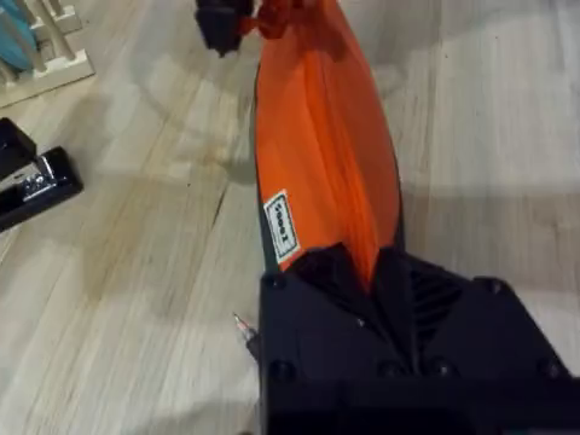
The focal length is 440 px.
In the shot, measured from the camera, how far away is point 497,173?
11.97 inches

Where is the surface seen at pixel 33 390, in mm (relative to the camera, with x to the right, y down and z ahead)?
(-150, 102, 244)

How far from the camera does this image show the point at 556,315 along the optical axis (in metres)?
0.26

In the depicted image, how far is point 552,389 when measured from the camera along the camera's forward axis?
104 millimetres

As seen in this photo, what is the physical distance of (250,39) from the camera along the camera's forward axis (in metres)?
0.38

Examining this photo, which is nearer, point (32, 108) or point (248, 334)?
point (248, 334)

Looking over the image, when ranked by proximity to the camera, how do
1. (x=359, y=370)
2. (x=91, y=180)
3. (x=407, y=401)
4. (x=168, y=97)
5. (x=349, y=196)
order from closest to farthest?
(x=407, y=401) → (x=359, y=370) → (x=349, y=196) → (x=91, y=180) → (x=168, y=97)

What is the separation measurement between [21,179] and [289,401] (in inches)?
10.98

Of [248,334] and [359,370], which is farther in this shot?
[248,334]

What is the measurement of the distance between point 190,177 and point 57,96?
0.15 m

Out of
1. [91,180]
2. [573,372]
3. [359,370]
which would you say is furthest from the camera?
[91,180]

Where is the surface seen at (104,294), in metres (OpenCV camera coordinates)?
(-0.119, 0.049, 0.272)

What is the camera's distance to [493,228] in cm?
28.5

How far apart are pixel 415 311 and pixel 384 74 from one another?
0.25 metres

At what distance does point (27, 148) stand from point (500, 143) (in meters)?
0.32

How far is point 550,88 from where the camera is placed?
0.34m

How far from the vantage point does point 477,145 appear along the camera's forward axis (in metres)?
0.32

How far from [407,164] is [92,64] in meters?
0.28

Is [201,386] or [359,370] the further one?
[201,386]

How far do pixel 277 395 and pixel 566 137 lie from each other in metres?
0.30

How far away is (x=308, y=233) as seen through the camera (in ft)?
0.67

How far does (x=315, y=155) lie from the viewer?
0.667ft

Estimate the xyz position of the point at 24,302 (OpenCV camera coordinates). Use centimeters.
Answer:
(-17.2, 5.5, 27.0)
